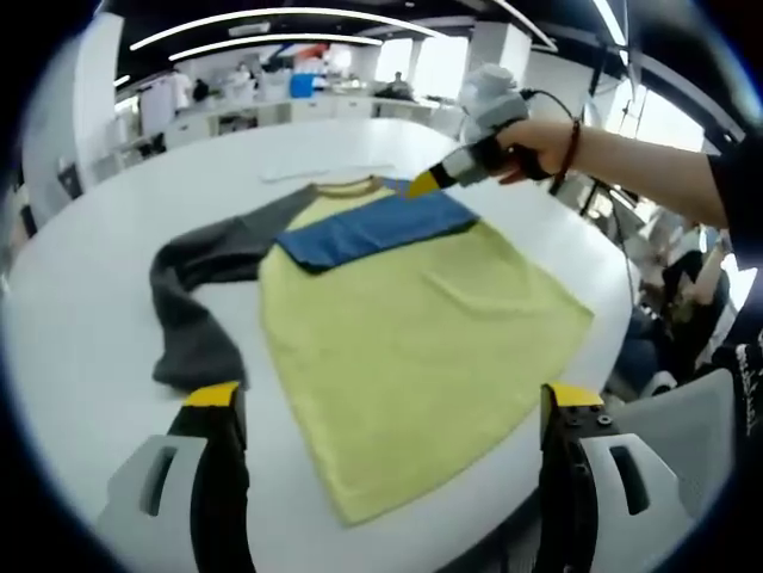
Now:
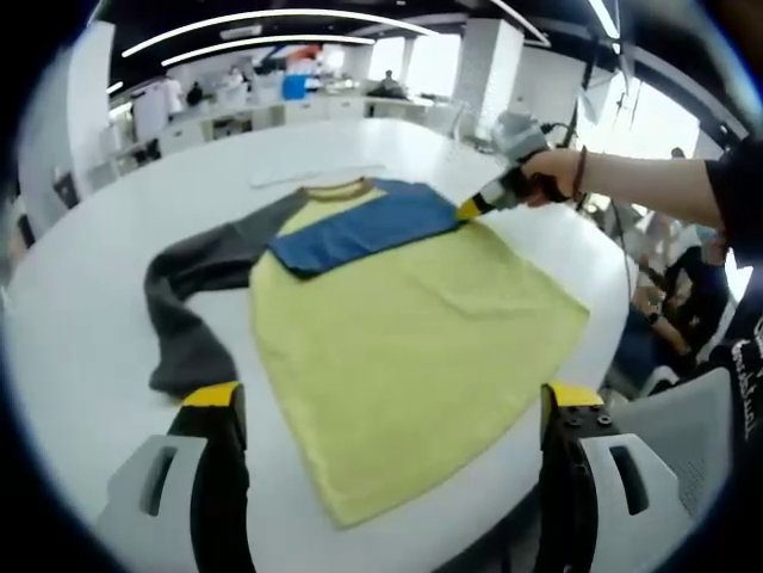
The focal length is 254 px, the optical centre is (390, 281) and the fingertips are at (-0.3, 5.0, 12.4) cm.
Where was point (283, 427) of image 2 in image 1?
[291, 423]
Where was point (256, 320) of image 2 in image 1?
[265, 313]
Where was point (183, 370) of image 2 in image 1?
[188, 362]
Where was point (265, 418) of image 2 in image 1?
[273, 414]
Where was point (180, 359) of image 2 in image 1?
[185, 352]
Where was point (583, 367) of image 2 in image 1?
[586, 369]
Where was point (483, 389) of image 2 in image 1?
[490, 388]
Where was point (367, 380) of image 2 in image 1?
[376, 376]
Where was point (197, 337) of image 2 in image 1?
[203, 329]
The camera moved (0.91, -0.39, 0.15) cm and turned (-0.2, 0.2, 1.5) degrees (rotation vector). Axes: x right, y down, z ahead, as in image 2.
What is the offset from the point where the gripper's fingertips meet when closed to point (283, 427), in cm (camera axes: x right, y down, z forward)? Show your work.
Match in image 1: (291, 423)
Lens distortion: too large to triangulate
Depth by eye: about 15.2 cm
Right of the camera: about -7.9 cm
Down from the camera: about 10.8 cm
Offset = (right, down, depth) - fingertips = (-7.9, 10.8, 15.2) - (-0.3, 5.0, 12.4) = (-7.6, 5.8, 2.8) cm
Would closing now pinch that exact spot? no
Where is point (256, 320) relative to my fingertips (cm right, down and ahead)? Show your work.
Match in image 1: (265, 313)
Lens distortion: too large to triangulate
Depth by eye: about 21.5 cm
Right of the camera: about -12.7 cm
Down from the camera: about 3.7 cm
Offset = (right, down, depth) - fingertips = (-12.7, 3.7, 21.5) - (-0.3, 5.0, 12.4) = (-12.4, -1.3, 9.1) cm
Would closing now pinch that exact spot? no
